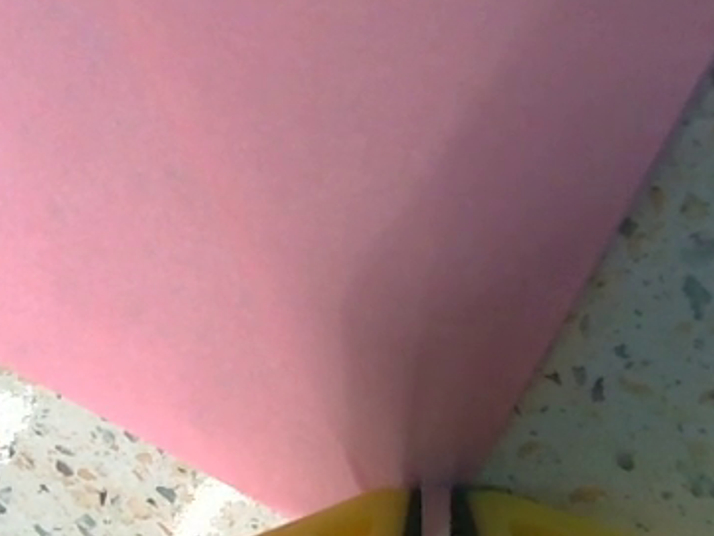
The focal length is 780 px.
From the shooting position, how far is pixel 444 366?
0.09 m

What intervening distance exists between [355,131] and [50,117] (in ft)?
0.12

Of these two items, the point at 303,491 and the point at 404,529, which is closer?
the point at 404,529

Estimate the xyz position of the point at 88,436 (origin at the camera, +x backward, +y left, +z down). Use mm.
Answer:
(-110, 36, 23)

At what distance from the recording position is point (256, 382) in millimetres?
95

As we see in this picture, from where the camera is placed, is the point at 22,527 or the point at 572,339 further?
the point at 22,527

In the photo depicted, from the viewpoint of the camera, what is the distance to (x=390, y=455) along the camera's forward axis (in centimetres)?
9.3

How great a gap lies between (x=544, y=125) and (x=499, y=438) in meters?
0.04

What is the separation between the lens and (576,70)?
6.7 centimetres

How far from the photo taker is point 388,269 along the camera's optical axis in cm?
8.2

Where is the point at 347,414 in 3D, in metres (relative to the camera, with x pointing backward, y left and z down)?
(-0.093, 0.001, 0.017)

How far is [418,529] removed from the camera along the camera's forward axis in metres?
0.08

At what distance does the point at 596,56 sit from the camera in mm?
66

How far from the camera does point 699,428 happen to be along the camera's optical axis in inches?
3.06

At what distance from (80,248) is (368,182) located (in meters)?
0.04

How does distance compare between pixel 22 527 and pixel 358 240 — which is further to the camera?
pixel 22 527

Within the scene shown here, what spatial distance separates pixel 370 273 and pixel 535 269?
18 mm
